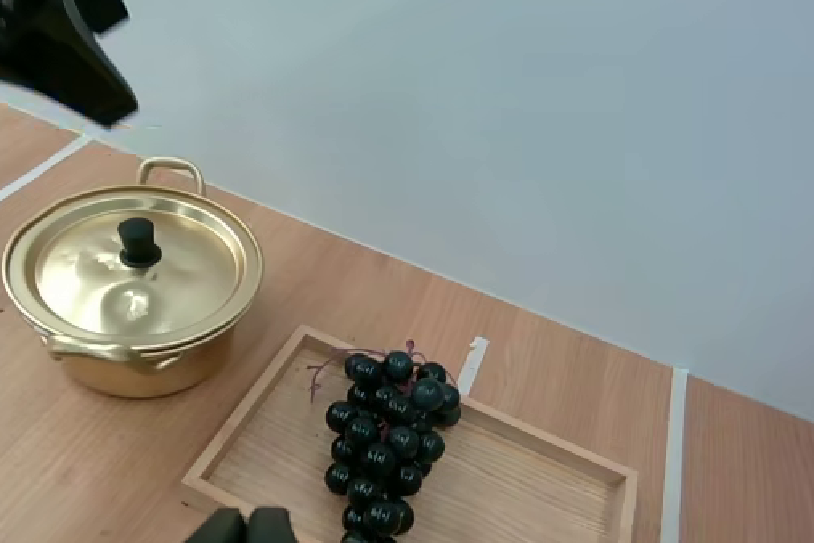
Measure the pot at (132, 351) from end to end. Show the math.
Real span ≈ 16.8 cm
Endpoints: (76, 195), (212, 372)
Apparent span = √((212 − 76)² + (372 − 195)²) = 223 px
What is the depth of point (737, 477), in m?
0.458
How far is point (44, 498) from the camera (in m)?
0.378
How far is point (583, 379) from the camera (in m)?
0.506
